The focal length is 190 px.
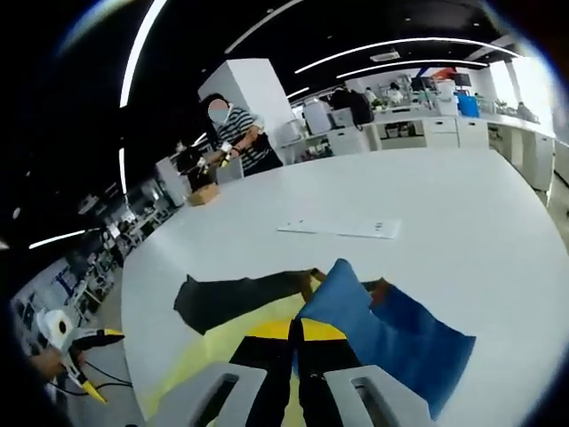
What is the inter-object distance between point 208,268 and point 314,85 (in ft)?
20.761

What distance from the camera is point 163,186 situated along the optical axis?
15.769ft

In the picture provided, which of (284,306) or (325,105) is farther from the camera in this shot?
(325,105)

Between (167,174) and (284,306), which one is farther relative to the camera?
(167,174)

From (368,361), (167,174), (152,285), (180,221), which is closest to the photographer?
(368,361)

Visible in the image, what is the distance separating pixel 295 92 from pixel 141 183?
5504 mm

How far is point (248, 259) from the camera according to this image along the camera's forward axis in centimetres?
43.1

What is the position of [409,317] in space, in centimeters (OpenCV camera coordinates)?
(14.2, 10.5, 17.8)

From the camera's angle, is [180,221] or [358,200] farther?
[180,221]

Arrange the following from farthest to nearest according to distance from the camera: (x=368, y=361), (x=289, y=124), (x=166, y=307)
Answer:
1. (x=289, y=124)
2. (x=166, y=307)
3. (x=368, y=361)

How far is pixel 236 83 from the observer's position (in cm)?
194.8

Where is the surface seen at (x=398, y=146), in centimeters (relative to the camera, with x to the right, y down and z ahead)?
(209.7, -165.7, 302.1)

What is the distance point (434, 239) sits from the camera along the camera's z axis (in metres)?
0.257

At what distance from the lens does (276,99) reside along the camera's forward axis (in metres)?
2.455

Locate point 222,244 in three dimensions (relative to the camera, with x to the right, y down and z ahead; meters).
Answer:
(-0.216, 0.043, 0.555)

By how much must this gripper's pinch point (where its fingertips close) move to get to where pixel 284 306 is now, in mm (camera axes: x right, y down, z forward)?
(-24, 63, 147)

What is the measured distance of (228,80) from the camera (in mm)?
1964

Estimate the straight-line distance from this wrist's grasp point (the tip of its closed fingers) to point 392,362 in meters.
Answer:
0.131

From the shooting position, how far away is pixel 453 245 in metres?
0.226

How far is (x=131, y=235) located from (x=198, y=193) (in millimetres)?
4261

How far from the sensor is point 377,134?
2439 millimetres

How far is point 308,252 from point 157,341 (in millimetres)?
406

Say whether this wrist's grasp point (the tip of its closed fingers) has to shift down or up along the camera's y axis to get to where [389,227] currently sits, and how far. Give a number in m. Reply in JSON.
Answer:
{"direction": "up", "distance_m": 0.061}

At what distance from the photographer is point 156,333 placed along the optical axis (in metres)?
0.313

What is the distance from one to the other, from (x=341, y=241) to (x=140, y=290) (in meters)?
0.746

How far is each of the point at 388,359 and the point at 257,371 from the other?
0.178m

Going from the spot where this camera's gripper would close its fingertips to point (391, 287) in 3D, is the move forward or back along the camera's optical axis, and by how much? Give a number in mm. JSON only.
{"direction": "forward", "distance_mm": 94}
